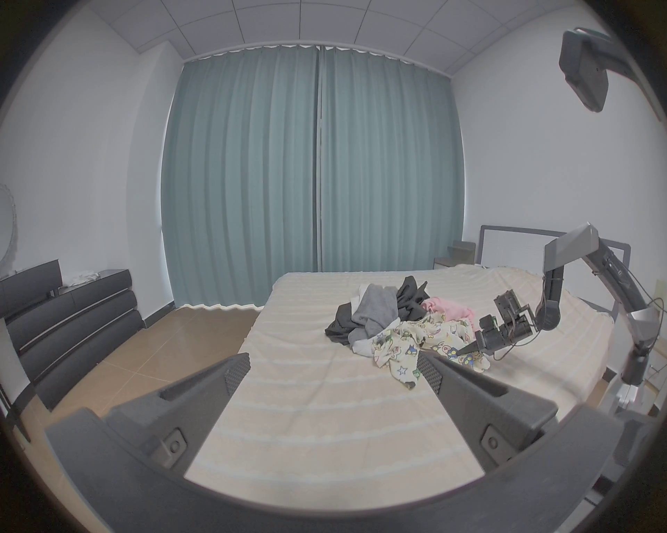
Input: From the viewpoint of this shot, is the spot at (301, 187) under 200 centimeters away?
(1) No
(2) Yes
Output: 2
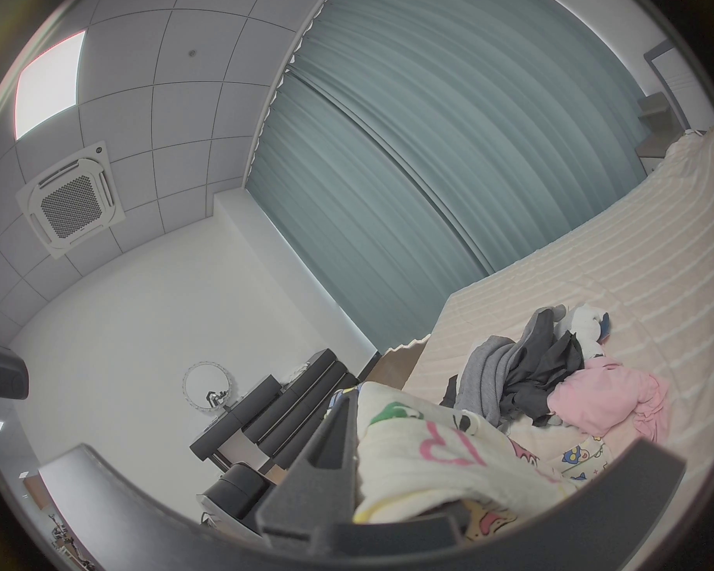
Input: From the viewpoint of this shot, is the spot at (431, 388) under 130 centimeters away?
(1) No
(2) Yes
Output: 2
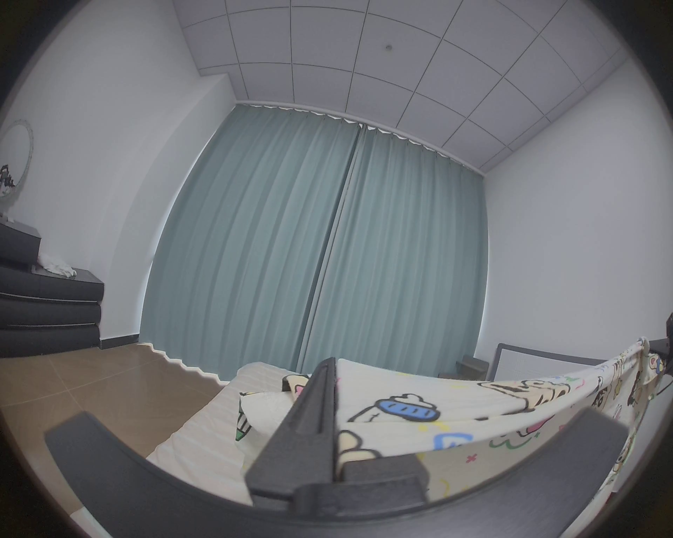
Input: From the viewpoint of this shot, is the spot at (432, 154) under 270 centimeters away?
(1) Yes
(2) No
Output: 1
